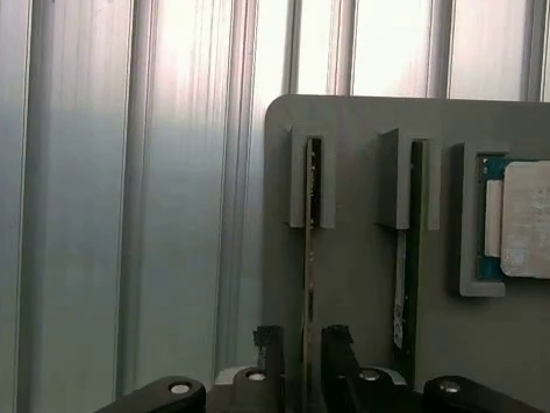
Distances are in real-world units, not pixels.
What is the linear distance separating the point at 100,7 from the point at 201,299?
123 millimetres

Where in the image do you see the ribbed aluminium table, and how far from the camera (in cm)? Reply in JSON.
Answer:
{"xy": [81, 148], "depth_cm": 18.2}

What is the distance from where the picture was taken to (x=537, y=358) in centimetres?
18.2

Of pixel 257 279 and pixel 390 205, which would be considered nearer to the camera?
pixel 390 205

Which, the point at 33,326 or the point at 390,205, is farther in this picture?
the point at 33,326

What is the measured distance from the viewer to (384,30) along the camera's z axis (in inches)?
7.22

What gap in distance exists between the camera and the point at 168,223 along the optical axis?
0.18 metres

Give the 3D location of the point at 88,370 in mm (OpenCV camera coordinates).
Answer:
(-75, 66, 186)

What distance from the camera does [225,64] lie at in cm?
18.3

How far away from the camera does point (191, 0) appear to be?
0.18 metres

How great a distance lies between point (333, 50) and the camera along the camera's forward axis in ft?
0.60

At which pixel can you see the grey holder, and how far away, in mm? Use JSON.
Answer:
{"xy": [402, 183], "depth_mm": 157}

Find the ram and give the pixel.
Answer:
(311, 241)

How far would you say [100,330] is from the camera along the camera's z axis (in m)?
0.18

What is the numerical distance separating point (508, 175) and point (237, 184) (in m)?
0.10

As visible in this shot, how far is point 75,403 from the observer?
7.32 inches

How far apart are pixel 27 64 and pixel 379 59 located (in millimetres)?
141

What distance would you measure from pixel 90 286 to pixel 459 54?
6.97 inches

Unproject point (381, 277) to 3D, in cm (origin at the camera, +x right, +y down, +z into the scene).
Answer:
(4.2, 2.8, 17.9)
